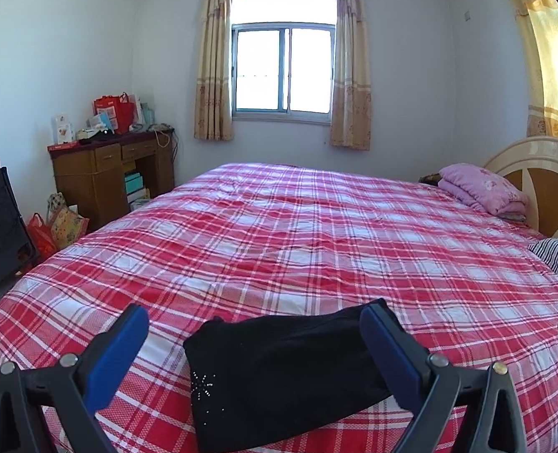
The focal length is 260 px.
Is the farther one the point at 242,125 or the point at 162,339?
the point at 242,125

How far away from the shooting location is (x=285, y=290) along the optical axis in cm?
42.2

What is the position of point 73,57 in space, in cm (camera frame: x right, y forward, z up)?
(-171.0, 129.6, 150.8)

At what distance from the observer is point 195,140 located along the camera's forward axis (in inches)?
95.28

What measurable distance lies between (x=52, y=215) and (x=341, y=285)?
2.20 meters

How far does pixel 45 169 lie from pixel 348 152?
2617mm

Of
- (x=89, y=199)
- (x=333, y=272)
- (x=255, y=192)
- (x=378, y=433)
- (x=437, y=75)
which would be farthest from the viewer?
(x=437, y=75)

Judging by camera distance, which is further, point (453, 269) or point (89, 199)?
point (89, 199)

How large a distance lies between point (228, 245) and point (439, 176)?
173.8 centimetres

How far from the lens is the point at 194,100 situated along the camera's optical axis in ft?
7.48

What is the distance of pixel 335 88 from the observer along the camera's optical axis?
78.42 inches

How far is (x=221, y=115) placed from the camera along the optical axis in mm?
2216

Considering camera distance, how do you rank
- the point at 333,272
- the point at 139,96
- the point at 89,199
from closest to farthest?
the point at 333,272, the point at 89,199, the point at 139,96

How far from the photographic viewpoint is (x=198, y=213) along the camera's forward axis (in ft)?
2.16

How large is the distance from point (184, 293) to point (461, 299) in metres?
0.52

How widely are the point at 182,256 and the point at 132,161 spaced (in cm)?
196.5

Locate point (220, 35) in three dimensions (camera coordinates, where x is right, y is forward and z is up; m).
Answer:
(-0.509, 1.929, 1.861)

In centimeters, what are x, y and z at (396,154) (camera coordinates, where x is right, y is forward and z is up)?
(110.6, 215.0, 66.3)

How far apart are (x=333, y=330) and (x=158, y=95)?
2.87 meters

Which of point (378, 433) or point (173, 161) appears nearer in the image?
point (378, 433)

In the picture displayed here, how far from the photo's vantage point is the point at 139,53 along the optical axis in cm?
209.7

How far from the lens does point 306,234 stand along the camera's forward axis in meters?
0.63

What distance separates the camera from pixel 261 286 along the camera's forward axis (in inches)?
16.59
